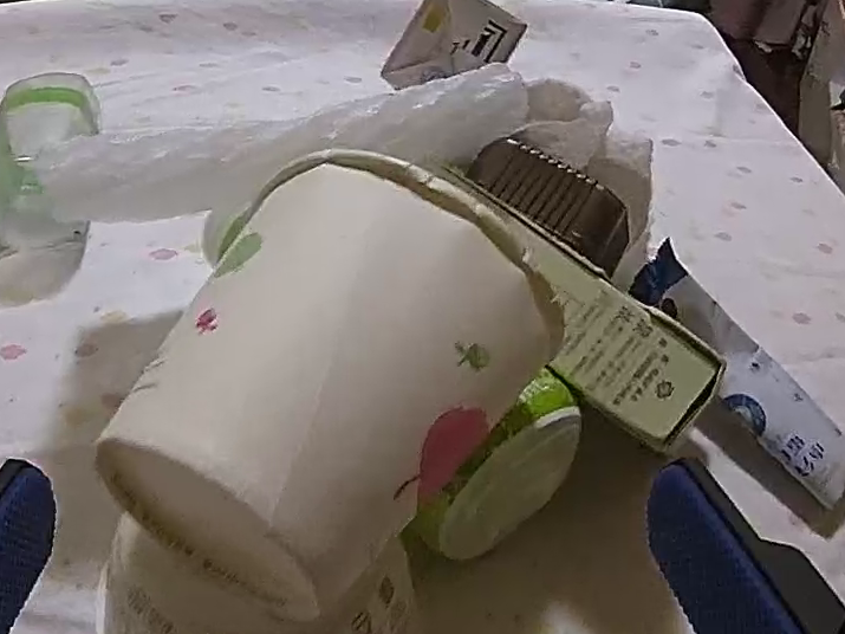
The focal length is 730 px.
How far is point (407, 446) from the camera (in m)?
0.129
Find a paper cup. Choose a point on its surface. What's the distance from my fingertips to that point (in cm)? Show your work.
Where the fingertips would meet: pixel (338, 459), depth ≈ 13.1 cm
Paper cup: pixel (369, 321), depth ≈ 13.8 cm
Forward = object depth - fingertip depth = 13.8 - 13.1 = 0.7 cm
Right of the fingertips ≈ 0.6 cm
Down from the fingertips ≈ -2.5 cm
Distance = √(forward² + right² + down²) = √(0.7² + 0.6² + (-2.5)²) = 2.7 cm
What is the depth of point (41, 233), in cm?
30.4
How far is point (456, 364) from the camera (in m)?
0.141
